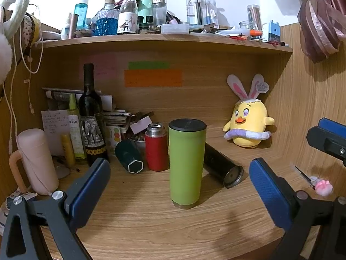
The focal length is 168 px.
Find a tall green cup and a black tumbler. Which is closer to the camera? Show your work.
Tall green cup: pixel (186, 164), depth ~ 27.6 cm
Black tumbler: pixel (222, 164), depth ~ 38.1 cm
Depths: 27.6 < 38.1
Answer: tall green cup
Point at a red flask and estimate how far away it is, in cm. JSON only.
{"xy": [156, 148], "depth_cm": 42.8}
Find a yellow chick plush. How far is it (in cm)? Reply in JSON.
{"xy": [248, 123], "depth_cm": 53.9}
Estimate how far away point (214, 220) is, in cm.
27.1
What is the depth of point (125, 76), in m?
0.570
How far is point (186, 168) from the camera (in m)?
0.279
